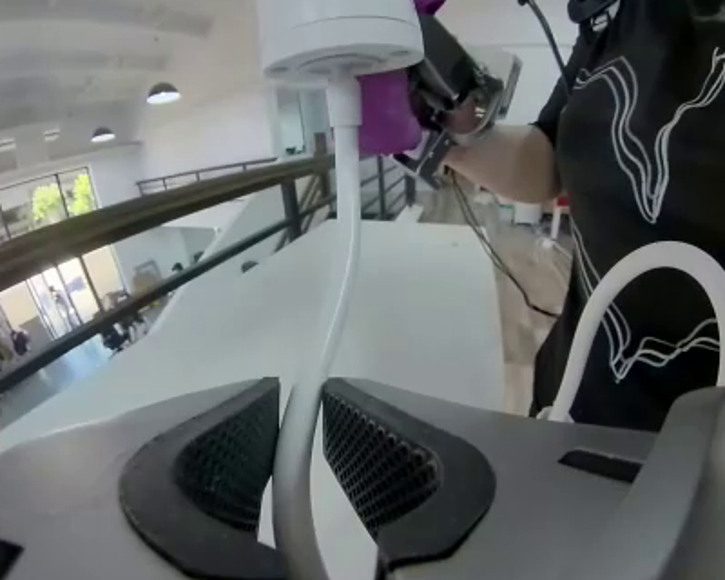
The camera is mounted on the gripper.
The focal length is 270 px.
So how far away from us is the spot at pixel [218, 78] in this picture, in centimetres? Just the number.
391.6
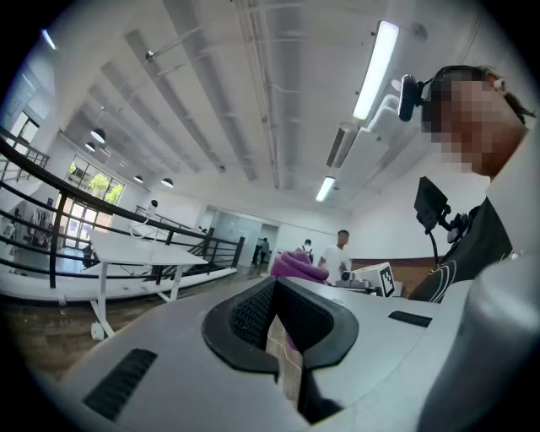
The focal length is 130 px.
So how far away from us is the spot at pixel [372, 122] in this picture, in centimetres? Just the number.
124.7
